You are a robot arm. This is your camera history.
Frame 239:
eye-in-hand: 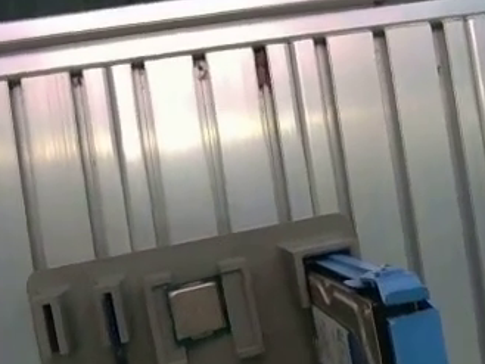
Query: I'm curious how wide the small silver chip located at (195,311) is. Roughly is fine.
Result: 32 mm
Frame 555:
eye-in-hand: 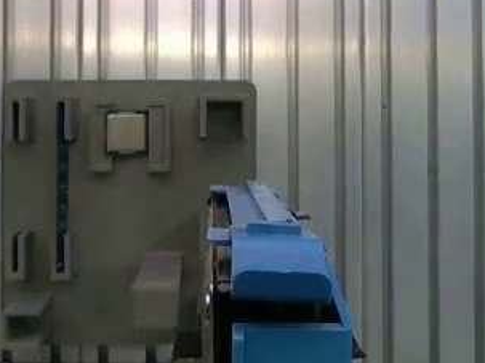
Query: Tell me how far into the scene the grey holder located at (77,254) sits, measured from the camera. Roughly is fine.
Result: 522 mm
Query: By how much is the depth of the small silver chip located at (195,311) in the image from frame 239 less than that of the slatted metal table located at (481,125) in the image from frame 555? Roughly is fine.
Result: 187 mm
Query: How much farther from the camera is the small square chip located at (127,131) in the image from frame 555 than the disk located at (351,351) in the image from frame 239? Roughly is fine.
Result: 256 mm
